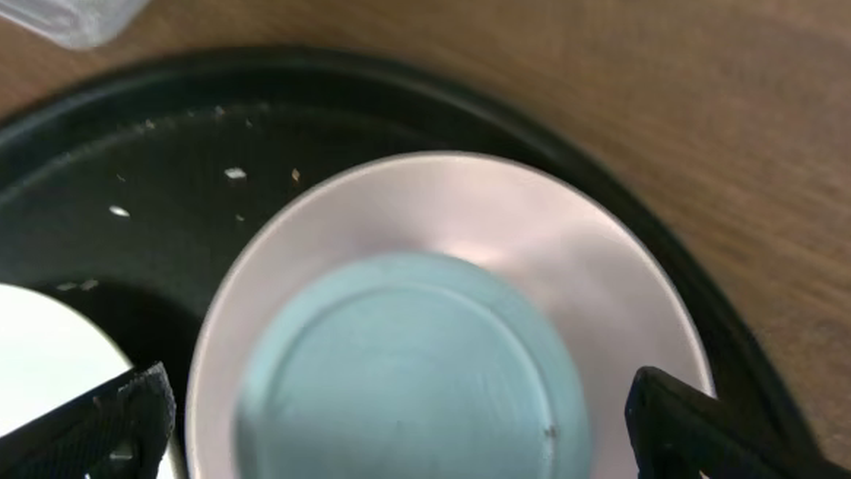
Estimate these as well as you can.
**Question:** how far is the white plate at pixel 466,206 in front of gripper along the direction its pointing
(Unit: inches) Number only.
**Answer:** 1.9

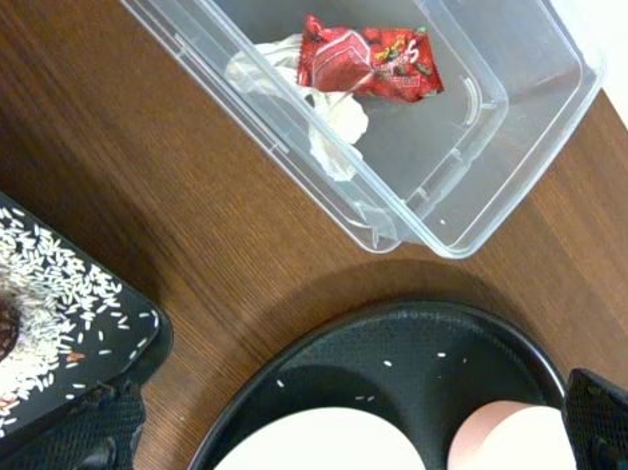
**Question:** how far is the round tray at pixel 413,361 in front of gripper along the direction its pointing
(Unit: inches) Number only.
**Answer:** 8.0

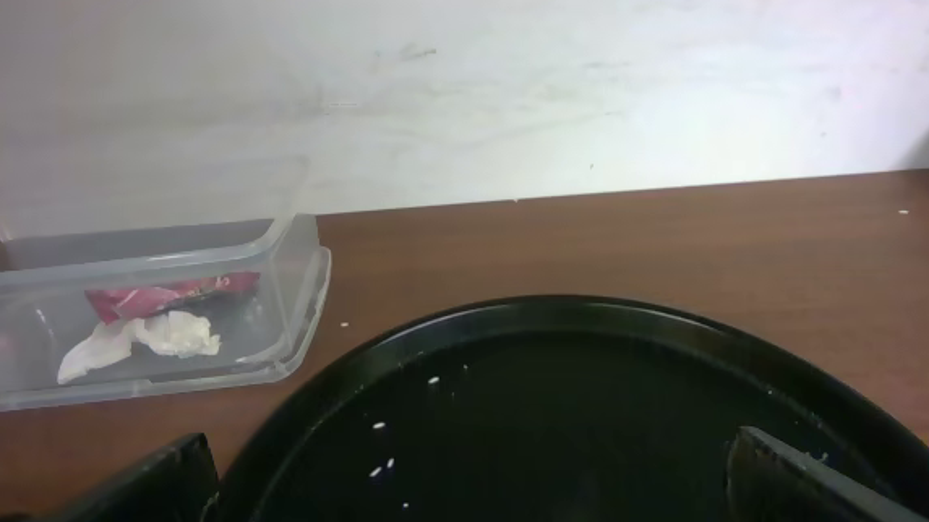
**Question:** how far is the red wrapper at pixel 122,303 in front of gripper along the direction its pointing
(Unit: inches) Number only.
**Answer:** 10.3

